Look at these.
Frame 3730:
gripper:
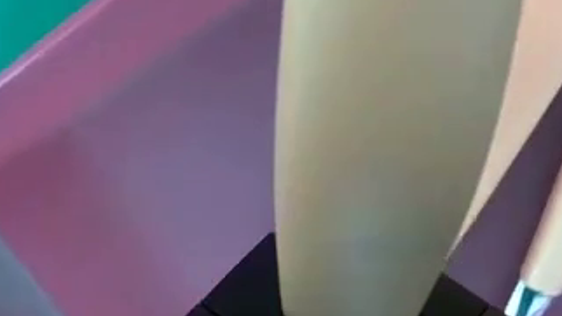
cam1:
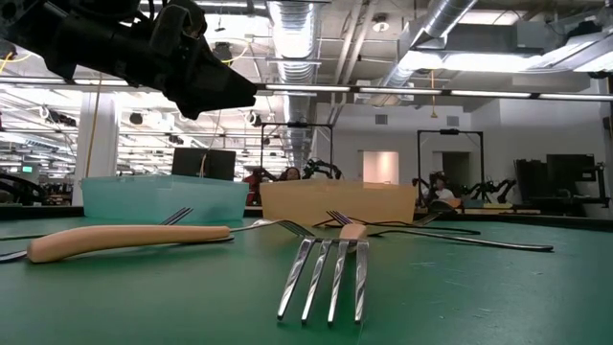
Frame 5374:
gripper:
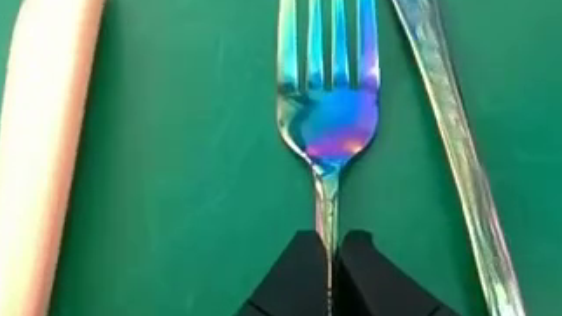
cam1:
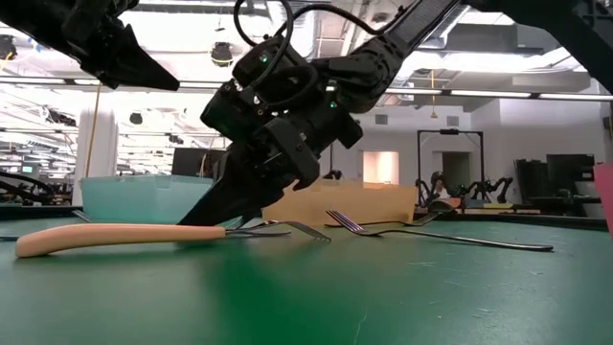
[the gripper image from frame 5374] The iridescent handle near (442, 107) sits 5.1 in from the camera.
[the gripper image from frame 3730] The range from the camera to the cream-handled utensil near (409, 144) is 2.1 in.
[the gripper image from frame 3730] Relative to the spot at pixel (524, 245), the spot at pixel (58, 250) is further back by 1.8 in.
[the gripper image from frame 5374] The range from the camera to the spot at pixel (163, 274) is 4.8 in.
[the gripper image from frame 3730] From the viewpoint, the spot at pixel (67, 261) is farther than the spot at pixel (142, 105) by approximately 1.2 in.
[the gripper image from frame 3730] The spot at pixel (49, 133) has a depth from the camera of 6.9 in.
